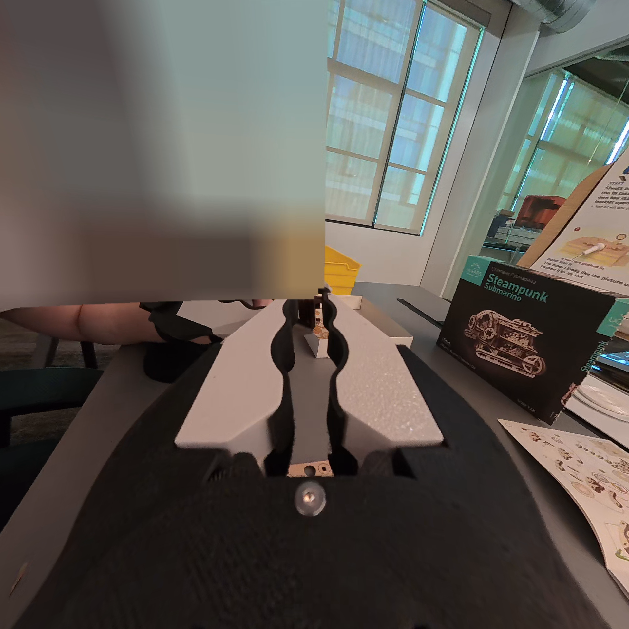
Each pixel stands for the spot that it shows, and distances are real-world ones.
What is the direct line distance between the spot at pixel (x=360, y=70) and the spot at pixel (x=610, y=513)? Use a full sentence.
A straight line from the spot at pixel (x=360, y=70) to the spot at pixel (x=610, y=513) would be 339.4 cm long.
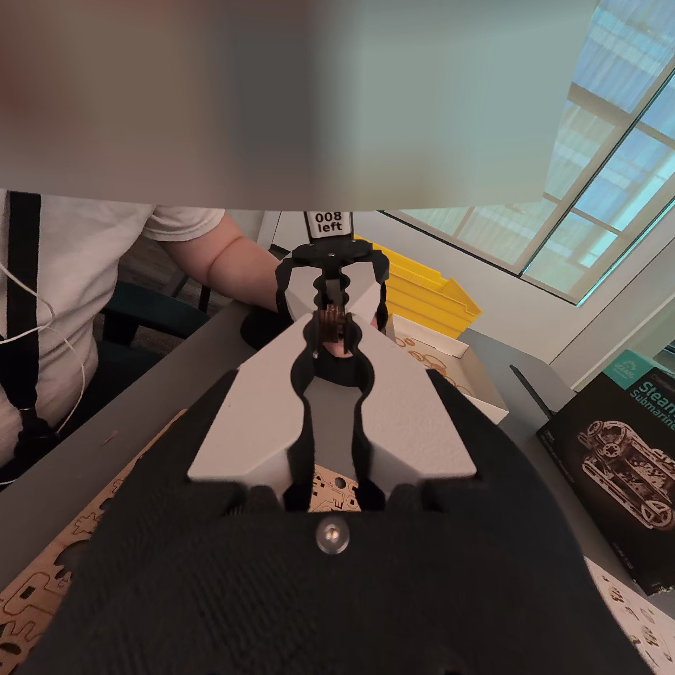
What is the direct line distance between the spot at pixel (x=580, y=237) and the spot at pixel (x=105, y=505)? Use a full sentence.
A straight line from the spot at pixel (x=580, y=237) to the spot at pixel (x=105, y=505) would be 361.7 cm long.
